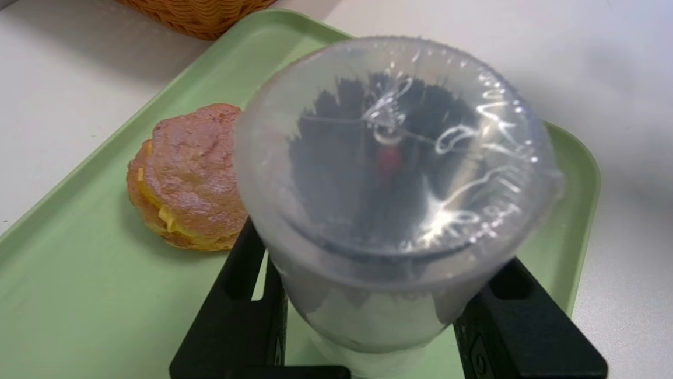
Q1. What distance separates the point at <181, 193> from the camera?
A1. 16.3 centimeters.

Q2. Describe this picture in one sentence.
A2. A black gripper is around a clear plastic cup with a sealed film top, above a green tray with a round filled bun on it, and part of a woven basket shows at the top edge.

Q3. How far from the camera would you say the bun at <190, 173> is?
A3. 16.0 centimeters.

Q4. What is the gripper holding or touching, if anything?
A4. A sealed plastic cup

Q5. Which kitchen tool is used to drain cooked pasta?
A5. A colander

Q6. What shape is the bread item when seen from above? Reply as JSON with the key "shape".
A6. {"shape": "round"}

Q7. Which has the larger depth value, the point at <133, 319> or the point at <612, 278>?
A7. The point at <612, 278>.

